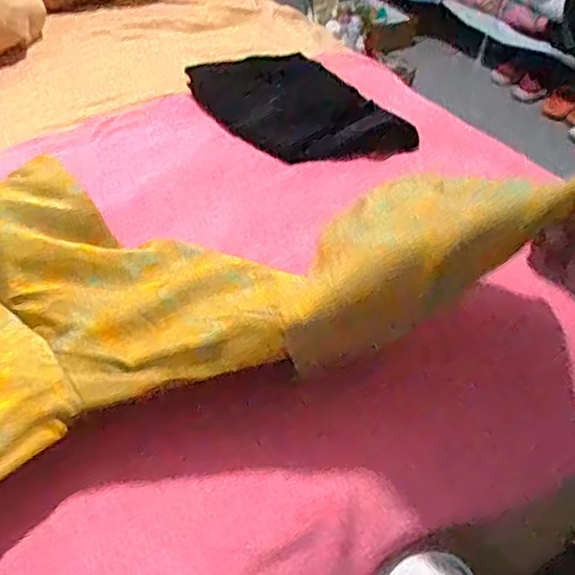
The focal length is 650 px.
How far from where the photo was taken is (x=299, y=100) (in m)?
1.019

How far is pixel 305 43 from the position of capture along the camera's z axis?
4.080ft

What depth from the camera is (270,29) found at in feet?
4.118

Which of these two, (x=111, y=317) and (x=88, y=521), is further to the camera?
(x=111, y=317)

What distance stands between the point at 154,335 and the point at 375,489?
227 mm

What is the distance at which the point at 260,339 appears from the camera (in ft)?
1.767

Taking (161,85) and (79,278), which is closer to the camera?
(79,278)

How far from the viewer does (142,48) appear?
1.153 m

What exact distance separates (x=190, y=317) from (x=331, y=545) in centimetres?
23.2

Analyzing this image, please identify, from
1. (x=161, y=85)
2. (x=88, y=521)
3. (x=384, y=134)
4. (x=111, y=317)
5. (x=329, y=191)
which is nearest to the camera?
(x=88, y=521)

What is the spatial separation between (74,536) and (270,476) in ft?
0.516

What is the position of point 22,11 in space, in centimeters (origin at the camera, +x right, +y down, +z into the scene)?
(-43.7, -45.6, 107.2)

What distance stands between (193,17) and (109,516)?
3.200 feet

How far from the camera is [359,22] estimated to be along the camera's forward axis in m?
2.259

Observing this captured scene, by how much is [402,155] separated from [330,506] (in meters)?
0.568

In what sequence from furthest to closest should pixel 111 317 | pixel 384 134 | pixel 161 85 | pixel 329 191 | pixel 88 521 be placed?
pixel 161 85
pixel 384 134
pixel 329 191
pixel 111 317
pixel 88 521

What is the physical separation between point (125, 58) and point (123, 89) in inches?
2.95

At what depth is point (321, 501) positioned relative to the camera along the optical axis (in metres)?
0.516

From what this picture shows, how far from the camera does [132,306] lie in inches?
24.06

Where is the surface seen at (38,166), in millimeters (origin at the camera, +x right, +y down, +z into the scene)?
(-272, -132, 712)

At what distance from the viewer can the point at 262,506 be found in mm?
519

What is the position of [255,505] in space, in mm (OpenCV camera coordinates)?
(-25, 174, 521)
